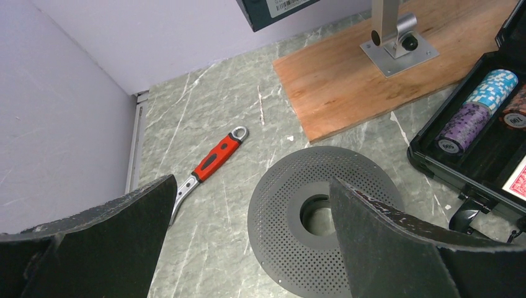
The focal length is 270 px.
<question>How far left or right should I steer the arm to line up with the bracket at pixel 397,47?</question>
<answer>Right 9.4 inches</answer>
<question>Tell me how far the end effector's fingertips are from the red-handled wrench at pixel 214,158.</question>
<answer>14.1 inches</answer>
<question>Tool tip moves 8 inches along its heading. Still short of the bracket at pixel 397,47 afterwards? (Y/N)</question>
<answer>Y</answer>
